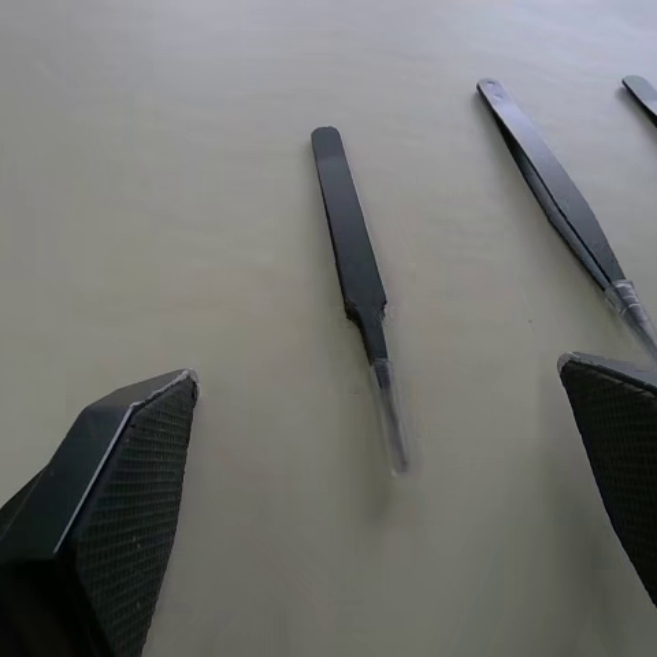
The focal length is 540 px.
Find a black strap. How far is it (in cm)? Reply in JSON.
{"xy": [570, 215], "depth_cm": 13.6}
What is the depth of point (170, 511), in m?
0.084
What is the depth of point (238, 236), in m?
0.130
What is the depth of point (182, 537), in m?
0.087
